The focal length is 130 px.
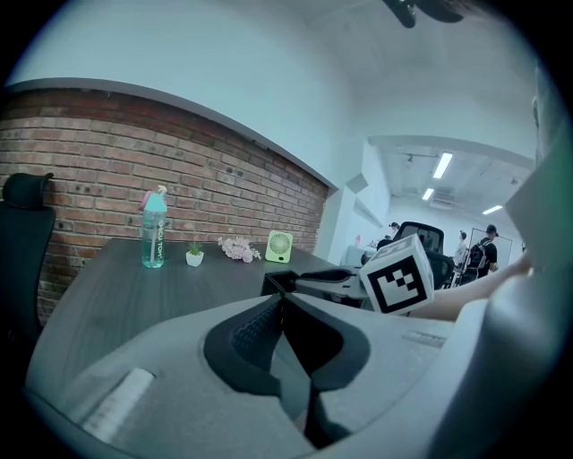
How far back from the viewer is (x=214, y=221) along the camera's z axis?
739mm

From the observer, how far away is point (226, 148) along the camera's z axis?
2.236 ft

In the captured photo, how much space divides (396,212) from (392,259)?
20.571 feet

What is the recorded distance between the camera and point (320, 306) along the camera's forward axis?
0.087 metres

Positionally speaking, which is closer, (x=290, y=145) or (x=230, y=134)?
(x=230, y=134)

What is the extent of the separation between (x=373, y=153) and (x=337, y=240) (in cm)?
214.1

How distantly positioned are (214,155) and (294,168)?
644 millimetres

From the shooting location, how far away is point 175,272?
37.1 cm

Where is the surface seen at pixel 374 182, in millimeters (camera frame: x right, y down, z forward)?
(1882, -984, 2503)

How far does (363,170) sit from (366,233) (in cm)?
233.1

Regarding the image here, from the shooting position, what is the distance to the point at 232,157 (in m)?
0.719

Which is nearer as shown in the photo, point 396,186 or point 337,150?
point 337,150

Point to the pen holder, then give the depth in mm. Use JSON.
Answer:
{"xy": [275, 282], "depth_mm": 294}

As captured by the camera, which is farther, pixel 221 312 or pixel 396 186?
pixel 396 186

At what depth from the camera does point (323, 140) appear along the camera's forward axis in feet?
3.460

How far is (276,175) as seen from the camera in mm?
972

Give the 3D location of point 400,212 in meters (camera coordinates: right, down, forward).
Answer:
(4.589, -0.628, 4.468)

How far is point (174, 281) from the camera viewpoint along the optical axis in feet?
1.082
